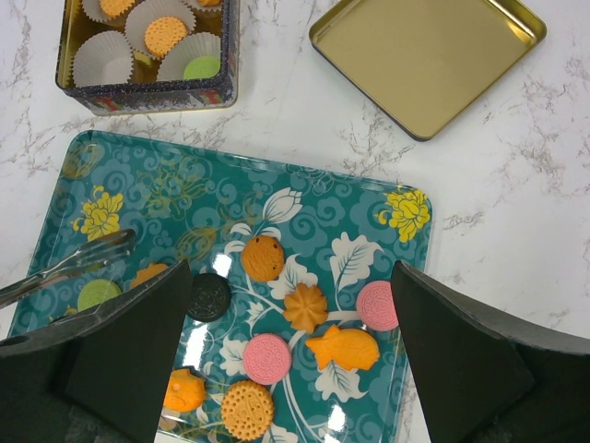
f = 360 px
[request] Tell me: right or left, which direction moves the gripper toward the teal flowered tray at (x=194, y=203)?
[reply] left
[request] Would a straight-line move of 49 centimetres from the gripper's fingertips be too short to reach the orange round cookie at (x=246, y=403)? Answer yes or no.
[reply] no
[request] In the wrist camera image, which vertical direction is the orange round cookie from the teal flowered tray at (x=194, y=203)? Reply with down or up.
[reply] down
